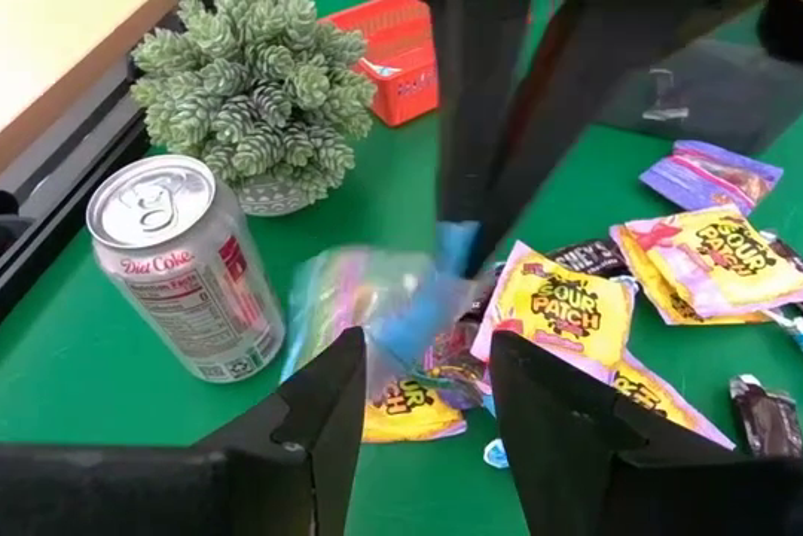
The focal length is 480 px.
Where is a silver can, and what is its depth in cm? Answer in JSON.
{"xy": [174, 246], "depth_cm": 19.3}
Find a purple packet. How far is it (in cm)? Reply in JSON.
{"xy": [707, 177], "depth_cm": 33.6}
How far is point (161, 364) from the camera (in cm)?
29.4
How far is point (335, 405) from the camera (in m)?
0.070
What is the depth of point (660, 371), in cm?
27.1
